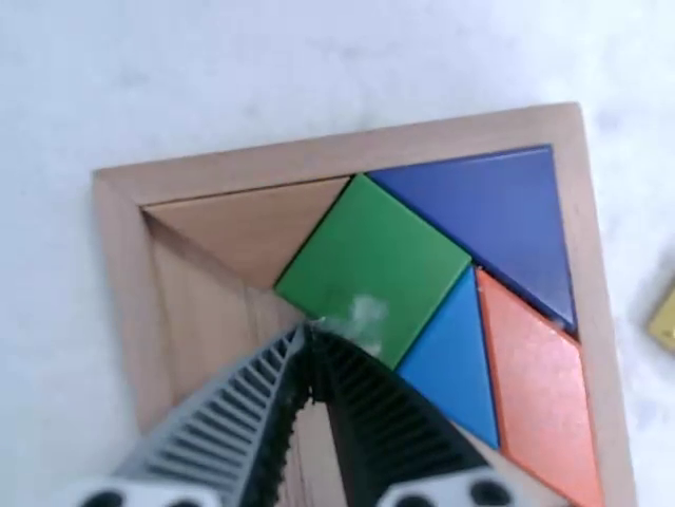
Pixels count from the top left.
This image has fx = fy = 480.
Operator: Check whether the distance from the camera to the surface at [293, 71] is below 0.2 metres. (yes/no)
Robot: Yes.
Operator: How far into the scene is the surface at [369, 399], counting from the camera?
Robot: Somewhere near 9.6 centimetres.
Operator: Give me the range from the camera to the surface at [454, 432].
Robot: Roughly 8.8 centimetres.
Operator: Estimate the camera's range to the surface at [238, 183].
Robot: Around 10.4 centimetres.
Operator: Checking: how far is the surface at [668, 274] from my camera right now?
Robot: 12.0 centimetres or so.
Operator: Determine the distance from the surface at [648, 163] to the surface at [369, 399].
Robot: Roughly 8.8 centimetres.
